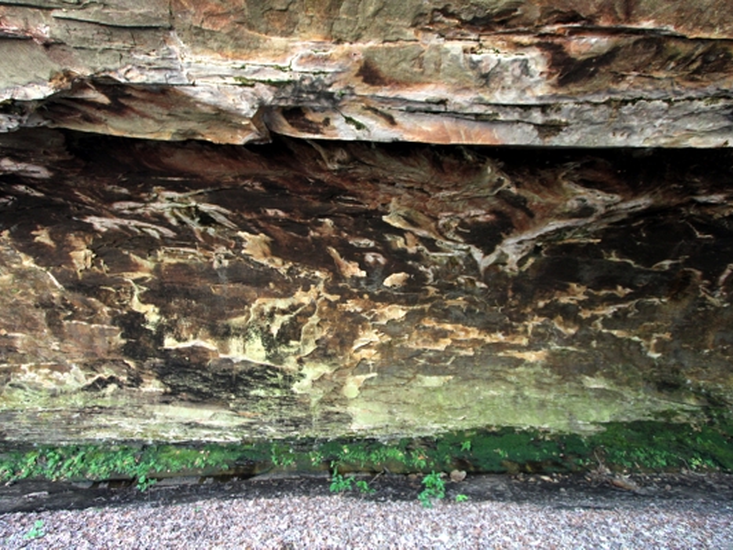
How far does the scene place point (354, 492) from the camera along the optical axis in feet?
11.7

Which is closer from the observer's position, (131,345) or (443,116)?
(443,116)

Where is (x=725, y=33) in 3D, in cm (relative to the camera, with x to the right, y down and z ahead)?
(108, -72, 125)

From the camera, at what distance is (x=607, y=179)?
2.11 meters

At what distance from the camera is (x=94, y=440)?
369 cm

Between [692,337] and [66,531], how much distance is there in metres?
5.20

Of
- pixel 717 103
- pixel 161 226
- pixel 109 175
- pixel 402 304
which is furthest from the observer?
pixel 402 304

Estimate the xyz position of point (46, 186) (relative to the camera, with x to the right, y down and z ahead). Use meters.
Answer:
(-1.87, -0.52, 2.29)

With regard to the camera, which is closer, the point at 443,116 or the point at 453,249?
the point at 443,116

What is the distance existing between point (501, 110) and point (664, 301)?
98.7 inches

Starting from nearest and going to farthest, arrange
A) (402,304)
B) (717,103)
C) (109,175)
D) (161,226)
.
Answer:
(717,103)
(109,175)
(161,226)
(402,304)

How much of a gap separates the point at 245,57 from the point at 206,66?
139 millimetres

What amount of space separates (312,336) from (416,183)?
161cm

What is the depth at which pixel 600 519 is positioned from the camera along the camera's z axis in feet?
10.7

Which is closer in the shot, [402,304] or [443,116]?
[443,116]

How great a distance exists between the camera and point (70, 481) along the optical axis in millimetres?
3576

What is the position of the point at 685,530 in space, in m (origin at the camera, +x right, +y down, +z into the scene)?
(2.44, 1.95, 3.18)

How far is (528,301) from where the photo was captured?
3.19 metres

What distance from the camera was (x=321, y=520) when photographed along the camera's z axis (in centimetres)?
327

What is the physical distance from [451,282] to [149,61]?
2.31 m

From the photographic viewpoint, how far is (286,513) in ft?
10.9

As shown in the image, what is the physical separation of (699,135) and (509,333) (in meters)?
2.05

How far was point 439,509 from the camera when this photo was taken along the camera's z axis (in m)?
3.39
